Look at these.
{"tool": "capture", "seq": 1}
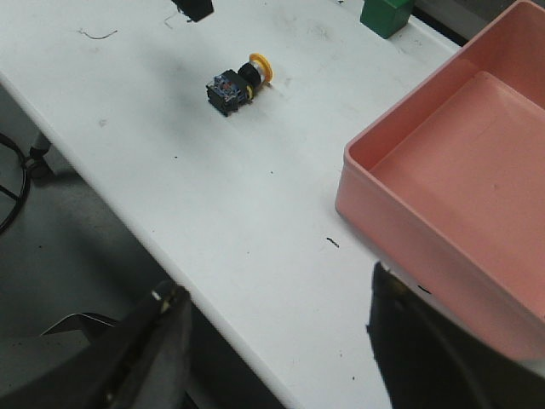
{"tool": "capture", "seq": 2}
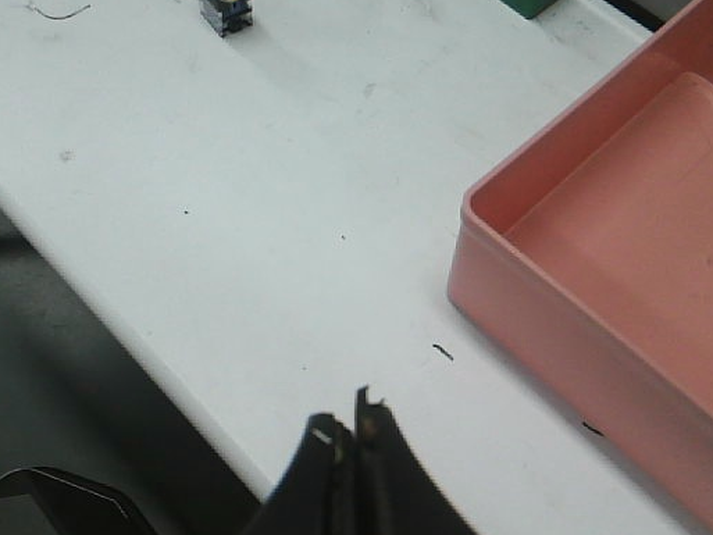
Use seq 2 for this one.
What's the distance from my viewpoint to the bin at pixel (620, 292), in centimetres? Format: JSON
{"value_cm": 45.4}
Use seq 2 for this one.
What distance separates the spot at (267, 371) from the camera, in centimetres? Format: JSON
{"value_cm": 41.0}
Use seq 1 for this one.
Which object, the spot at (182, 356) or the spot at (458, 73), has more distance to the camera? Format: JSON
{"value": "spot at (458, 73)"}
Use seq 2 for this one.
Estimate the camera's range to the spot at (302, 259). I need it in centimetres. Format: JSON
{"value_cm": 45.0}
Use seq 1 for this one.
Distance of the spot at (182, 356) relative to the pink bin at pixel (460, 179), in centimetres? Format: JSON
{"value_cm": 43.6}
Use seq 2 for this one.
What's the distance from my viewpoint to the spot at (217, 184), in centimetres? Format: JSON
{"value_cm": 47.2}
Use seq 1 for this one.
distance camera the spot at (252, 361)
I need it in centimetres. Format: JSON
{"value_cm": 37.1}
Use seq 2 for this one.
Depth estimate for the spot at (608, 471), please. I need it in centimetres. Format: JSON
{"value_cm": 39.8}
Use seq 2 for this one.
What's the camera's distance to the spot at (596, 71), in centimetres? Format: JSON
{"value_cm": 55.3}
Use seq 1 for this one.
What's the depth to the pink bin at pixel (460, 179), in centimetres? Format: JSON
{"value_cm": 47.0}
